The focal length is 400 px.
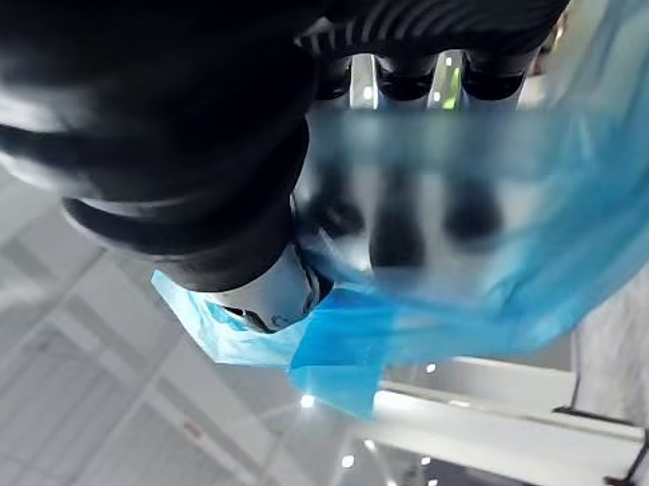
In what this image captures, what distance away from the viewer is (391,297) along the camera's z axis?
13.7 centimetres

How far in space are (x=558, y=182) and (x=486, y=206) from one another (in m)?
0.029

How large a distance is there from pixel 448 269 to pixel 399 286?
1.9cm

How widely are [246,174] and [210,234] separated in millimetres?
15

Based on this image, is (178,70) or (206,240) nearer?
(178,70)

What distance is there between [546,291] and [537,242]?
0.023 m

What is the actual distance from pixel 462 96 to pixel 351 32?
0.162 ft

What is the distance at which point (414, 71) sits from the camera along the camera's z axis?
0.129m

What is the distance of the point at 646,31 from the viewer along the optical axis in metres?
0.127

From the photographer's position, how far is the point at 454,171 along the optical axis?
4.51 inches

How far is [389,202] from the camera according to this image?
0.119 metres

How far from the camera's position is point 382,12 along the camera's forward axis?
7.9 centimetres

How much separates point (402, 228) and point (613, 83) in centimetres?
9.1

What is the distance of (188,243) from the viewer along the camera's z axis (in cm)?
7.9

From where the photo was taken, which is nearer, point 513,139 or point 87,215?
point 87,215

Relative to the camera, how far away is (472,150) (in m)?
0.113

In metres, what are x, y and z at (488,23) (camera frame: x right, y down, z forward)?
(0.035, -0.047, 0.086)

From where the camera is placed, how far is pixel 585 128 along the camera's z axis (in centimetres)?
11.9

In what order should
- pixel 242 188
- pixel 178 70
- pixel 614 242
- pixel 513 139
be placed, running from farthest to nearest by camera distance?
pixel 614 242
pixel 513 139
pixel 242 188
pixel 178 70

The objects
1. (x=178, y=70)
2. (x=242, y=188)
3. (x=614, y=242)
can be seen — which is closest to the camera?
(x=178, y=70)

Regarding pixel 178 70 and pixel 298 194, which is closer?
pixel 178 70

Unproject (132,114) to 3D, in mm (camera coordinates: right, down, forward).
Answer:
(-25, -17, 54)

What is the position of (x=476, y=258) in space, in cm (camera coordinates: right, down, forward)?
(5.5, 0.5, 14.3)
